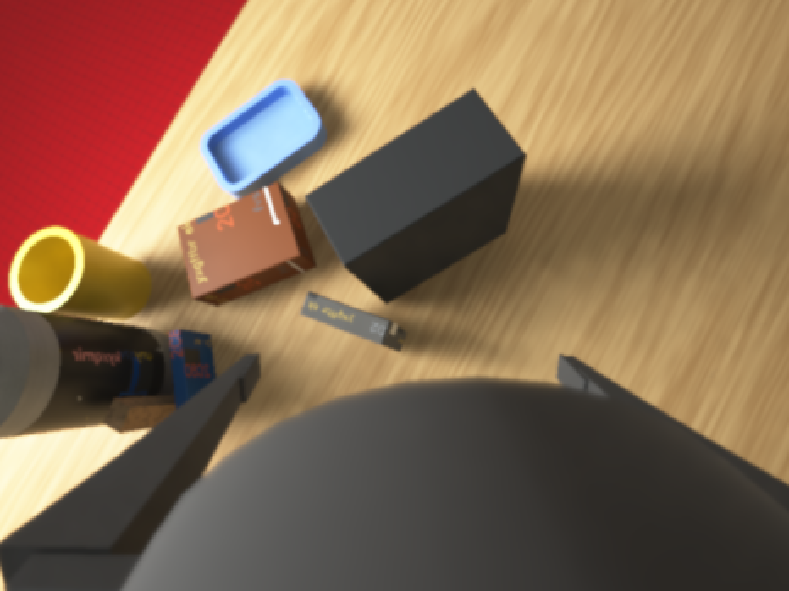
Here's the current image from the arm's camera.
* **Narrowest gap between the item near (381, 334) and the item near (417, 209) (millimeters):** 12 millimeters
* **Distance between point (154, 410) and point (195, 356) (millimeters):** 38 millimeters
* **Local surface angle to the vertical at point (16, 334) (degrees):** 31°
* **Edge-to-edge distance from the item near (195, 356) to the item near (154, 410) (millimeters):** 10 millimeters
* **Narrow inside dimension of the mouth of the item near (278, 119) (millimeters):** 47 millimeters
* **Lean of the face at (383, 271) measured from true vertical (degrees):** 0°
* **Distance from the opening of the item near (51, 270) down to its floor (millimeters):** 60 millimeters
